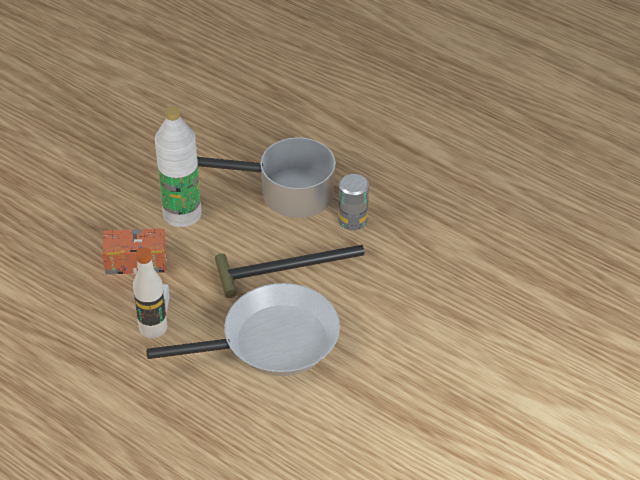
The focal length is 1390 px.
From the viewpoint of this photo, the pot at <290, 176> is 3.25 meters away.
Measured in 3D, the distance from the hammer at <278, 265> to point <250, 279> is 0.07 meters.
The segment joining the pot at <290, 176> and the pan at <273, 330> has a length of 0.47 meters.
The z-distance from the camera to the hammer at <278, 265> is 3.03 meters.
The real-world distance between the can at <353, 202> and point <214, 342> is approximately 0.47 meters.
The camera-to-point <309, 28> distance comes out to 3.64 meters.
